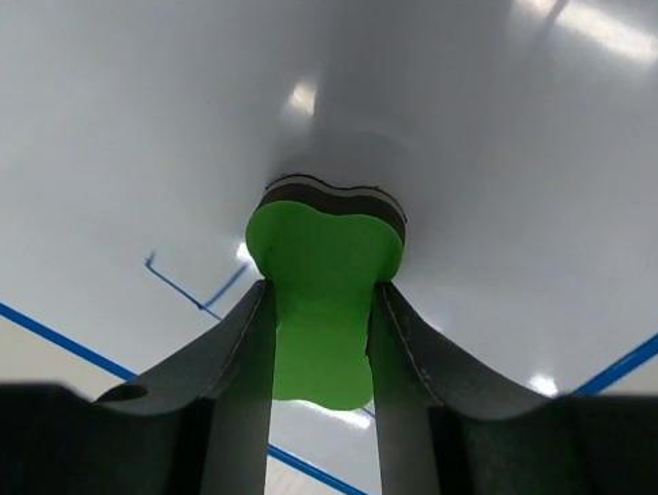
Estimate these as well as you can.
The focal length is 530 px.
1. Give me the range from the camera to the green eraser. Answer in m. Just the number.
0.142
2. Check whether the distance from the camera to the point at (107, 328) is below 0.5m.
yes
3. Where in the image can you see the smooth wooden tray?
no smooth wooden tray visible
